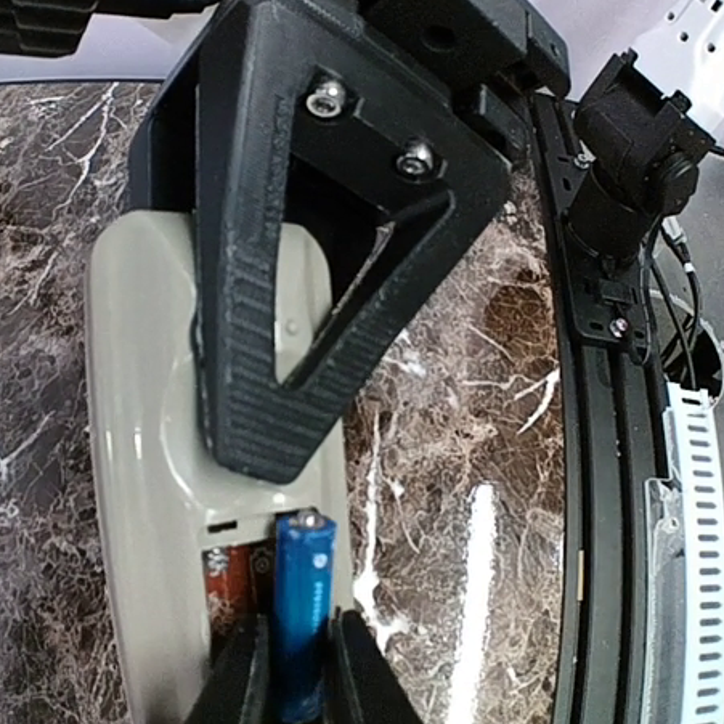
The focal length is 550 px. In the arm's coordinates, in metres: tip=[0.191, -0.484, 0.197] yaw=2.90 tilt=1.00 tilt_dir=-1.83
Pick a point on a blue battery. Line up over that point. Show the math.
Blue battery: pixel (304, 580)
Going straight down, the gripper lands at: (292, 651)
Offset right in the picture: about 0.000 m
Offset up in the picture: about 0.008 m
Picture right, in the arm's axes = (cos(yaw), sin(yaw)) = (cos(2.90), sin(2.90)) = (-0.971, 0.239)
Picture up, in the arm's axes = (-sin(yaw), cos(yaw)) = (-0.239, -0.971)
Move = offset right * picture right + offset up * picture up = 0.000 * (-0.971, 0.239) + 0.008 * (-0.239, -0.971) = (-0.002, -0.008) m
Target = tip + move = (0.191, -0.484) + (-0.002, -0.008) = (0.189, -0.492) m
Distance to move = sqrt((-0.002)^2 + (-0.008)^2) = 0.008 m
Already lined up (within 0.02 m)? 0.008 < 0.02, so yes
